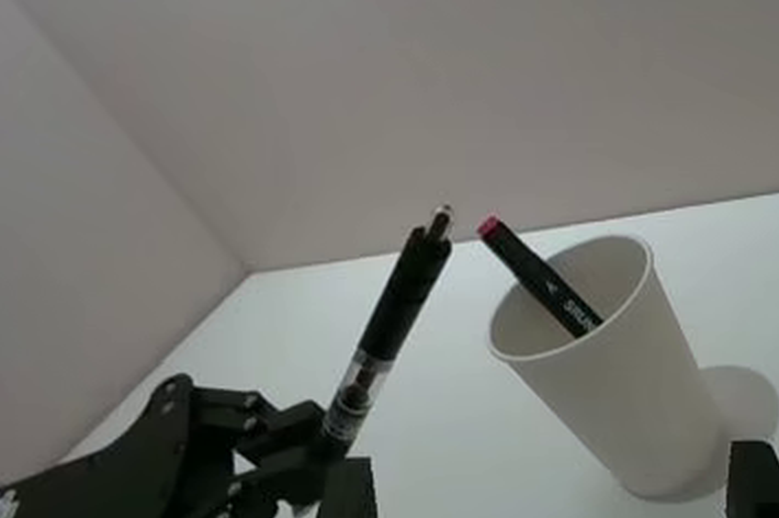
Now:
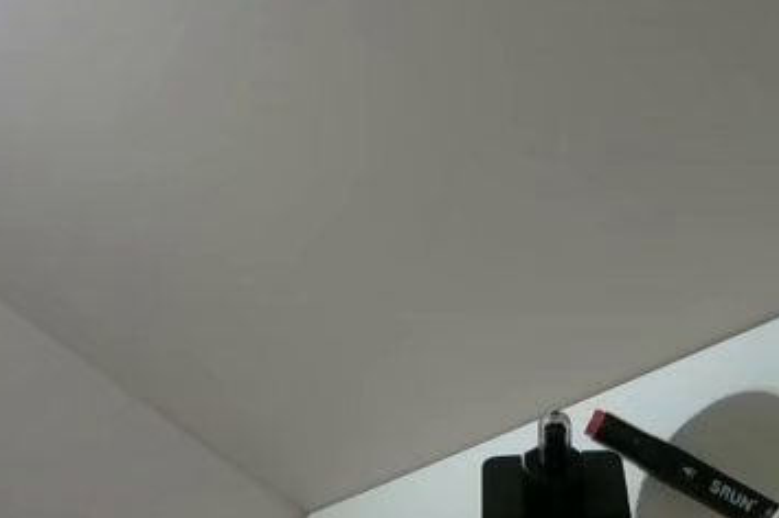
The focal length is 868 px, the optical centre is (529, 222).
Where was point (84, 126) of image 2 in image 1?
out of view
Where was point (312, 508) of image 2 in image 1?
[254, 268]
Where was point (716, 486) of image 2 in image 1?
[570, 305]
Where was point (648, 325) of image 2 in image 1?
[580, 179]
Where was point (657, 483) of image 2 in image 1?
[523, 291]
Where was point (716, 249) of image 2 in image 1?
[655, 125]
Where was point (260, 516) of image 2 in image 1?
[201, 263]
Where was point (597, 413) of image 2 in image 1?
[491, 219]
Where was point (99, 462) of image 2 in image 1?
[66, 174]
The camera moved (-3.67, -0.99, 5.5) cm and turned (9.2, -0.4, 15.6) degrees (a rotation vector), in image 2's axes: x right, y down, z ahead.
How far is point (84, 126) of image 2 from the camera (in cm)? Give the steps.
Same point in image 1: out of view, so can't triangulate
Depth by eye: about 66.1 cm
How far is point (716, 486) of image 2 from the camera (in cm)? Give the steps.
Same point in image 1: (570, 305)
Lens distortion: small
Corrected for the turn = (570, 305) rotated by (-9.2, 0.4, -15.6) degrees = (618, 432)
Disparity in x = 618 - 716 = -98 px
Pixels from centre = 618 - 529 = 89 px
Depth = (focal length * move right - pixels from centre * move ahead) / disparity = (868 * (-3.67) - 89 * 5.5) / (-98) = (-3185.56 - 489.5) / (-98) = -3675.06 / (-98) = 37.5 cm
